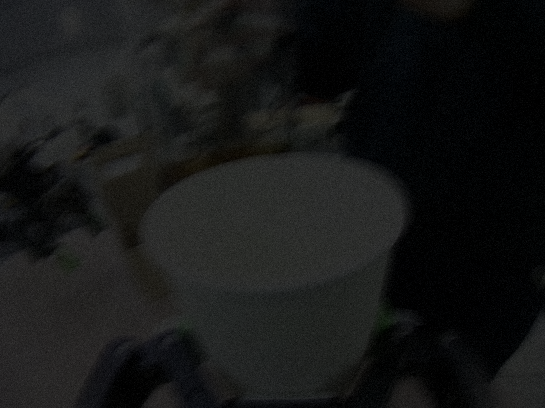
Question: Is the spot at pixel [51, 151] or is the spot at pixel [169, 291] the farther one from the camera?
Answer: the spot at pixel [169, 291]

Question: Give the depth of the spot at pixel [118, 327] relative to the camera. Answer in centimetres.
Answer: 37 cm

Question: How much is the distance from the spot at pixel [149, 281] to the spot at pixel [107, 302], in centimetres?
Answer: 9 cm

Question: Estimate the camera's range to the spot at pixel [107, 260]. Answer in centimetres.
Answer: 55 cm

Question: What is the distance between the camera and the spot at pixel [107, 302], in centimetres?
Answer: 42 cm

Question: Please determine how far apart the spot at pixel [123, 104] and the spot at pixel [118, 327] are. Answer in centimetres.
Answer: 622 cm

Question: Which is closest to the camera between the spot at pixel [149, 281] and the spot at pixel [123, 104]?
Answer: the spot at pixel [149, 281]

